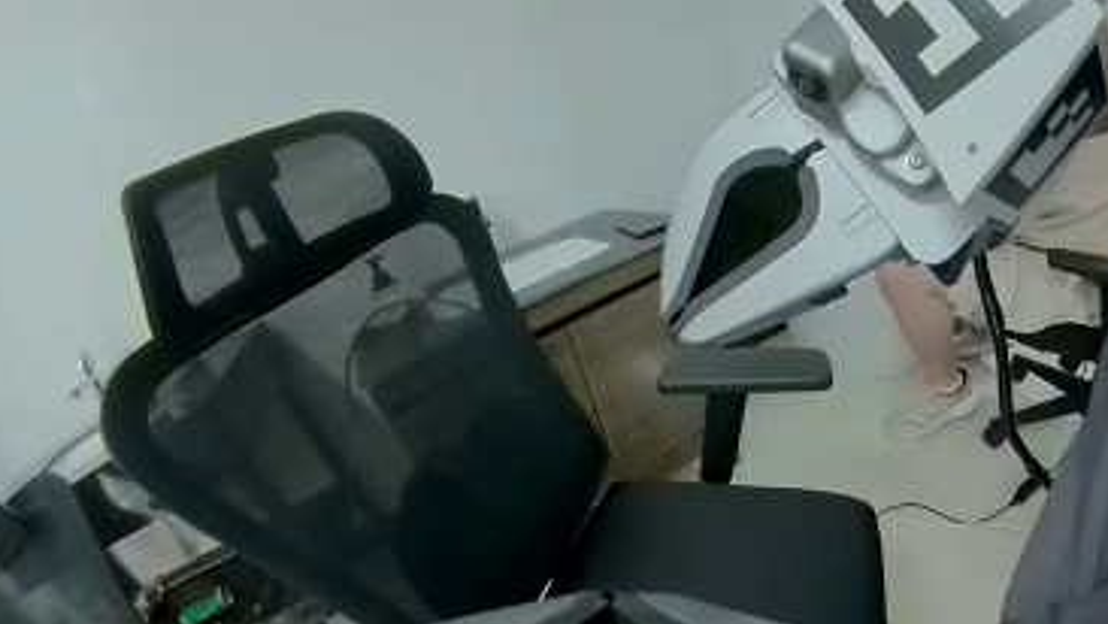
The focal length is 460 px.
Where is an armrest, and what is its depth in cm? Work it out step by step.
Location: (700, 371)
Opposite edges: (661, 369), (831, 374)
Span in the image = √((831 - 661)² + (374 - 369)²) = 170 px
Actual span ≈ 23.2 cm
Depth = focal length × actual span / span in the image = 460 × 23.2 / 170 = 62.8 cm
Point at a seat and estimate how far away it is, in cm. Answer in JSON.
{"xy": [343, 398], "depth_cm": 44.5}
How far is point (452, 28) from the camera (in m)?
0.976
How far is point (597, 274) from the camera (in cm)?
89.5
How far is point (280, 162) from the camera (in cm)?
39.4
